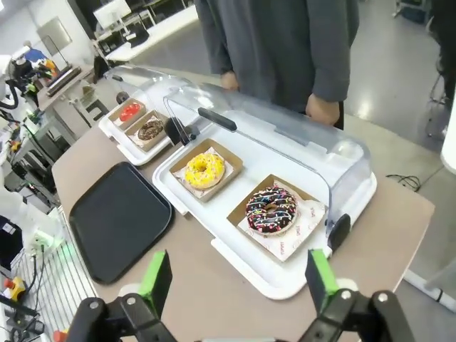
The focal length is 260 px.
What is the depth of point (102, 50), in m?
3.640
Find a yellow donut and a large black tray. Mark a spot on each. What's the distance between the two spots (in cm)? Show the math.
Yellow donut: pixel (204, 170), depth ≈ 60.0 cm
Large black tray: pixel (122, 215), depth ≈ 61.8 cm
Gap in the image plane ≈ 24.4 cm
Depth gap = 61.8 − 60.0 = 1.8 cm
Distance = √(gap in the image plane² + depth gap²) = √(24.4² + 1.8²) = 24.5 cm
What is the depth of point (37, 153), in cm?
180.8
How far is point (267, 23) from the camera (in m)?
0.459
